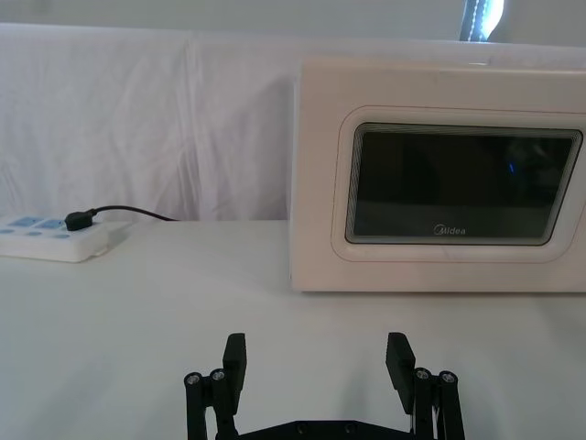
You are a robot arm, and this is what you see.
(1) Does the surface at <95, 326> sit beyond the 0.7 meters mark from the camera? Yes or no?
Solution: No
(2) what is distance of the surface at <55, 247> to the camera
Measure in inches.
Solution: About 18.4 inches
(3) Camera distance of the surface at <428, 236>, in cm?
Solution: About 38.9 centimeters
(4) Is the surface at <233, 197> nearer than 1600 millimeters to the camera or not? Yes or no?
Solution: Yes
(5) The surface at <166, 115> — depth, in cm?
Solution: About 61.4 centimeters
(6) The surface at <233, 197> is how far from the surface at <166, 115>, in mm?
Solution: About 182 millimeters
